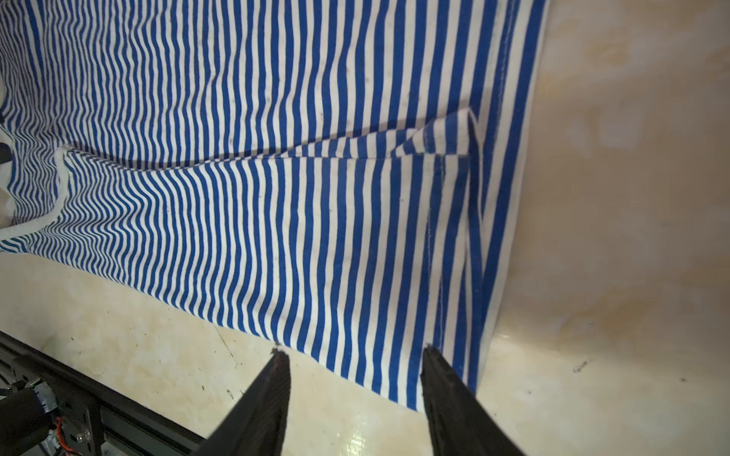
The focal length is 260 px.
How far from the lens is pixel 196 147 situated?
0.592 feet

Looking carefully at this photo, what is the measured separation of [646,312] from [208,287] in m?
0.242

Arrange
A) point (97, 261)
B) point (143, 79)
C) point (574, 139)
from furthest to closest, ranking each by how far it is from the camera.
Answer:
point (97, 261) → point (143, 79) → point (574, 139)

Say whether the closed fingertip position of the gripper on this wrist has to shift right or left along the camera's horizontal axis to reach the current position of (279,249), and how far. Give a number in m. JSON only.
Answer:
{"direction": "left", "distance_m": 0.047}

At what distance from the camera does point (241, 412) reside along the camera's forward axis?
0.066 metres

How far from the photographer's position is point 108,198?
22.6 centimetres

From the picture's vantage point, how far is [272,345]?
178 millimetres

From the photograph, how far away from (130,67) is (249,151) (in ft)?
0.423

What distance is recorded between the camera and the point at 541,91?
10.5cm

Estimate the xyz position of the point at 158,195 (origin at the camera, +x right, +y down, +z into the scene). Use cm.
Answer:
(-15.5, -1.6, 20.2)

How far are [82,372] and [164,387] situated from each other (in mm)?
156

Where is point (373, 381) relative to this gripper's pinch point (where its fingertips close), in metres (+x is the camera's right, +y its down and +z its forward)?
(0.012, 0.039, 0.055)

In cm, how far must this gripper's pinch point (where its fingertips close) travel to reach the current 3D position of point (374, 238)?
6.1

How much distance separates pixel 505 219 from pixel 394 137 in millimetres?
63

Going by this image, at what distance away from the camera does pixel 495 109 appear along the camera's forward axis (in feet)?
0.365

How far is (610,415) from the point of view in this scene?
0.360 feet

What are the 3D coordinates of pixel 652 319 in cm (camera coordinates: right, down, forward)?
(11.7, 3.8, 10.0)

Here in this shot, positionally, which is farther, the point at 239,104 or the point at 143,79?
the point at 143,79

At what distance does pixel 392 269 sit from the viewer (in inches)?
5.42

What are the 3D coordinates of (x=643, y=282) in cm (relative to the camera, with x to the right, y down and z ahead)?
(11.3, 2.4, 10.0)

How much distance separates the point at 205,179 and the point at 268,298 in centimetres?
8.8

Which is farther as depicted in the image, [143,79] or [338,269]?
[143,79]

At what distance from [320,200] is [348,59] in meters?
0.071

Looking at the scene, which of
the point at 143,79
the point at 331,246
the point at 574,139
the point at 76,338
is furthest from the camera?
the point at 76,338

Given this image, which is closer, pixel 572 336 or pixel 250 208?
pixel 572 336

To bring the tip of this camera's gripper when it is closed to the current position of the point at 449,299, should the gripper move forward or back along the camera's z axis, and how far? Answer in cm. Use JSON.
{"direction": "forward", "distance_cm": 3.3}

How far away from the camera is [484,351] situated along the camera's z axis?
125 millimetres
